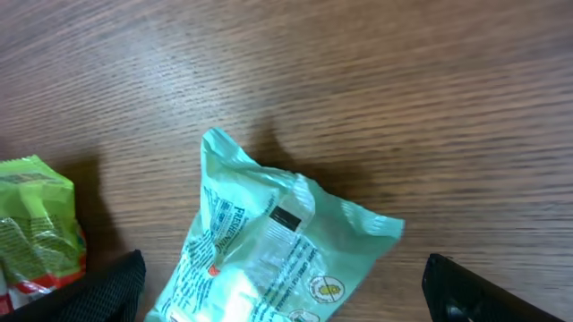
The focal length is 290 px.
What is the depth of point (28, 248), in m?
0.16
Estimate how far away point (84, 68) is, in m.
0.15
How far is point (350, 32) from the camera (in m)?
0.11
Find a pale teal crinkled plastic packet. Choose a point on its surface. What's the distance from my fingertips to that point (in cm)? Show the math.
Where the fingertips would meet: pixel (283, 266), depth ≈ 9.5 cm
Pale teal crinkled plastic packet: pixel (268, 250), depth ≈ 9.9 cm
Ahead = object depth − fingertip depth = 9.9 − 9.5 = 0.4 cm
Right of the fingertips ≈ -0.5 cm
Down from the fingertips ≈ -0.4 cm
Total distance = √(ahead² + right² + down²) = √(0.4² + (-0.5)² + (-0.4)²) = 0.8 cm
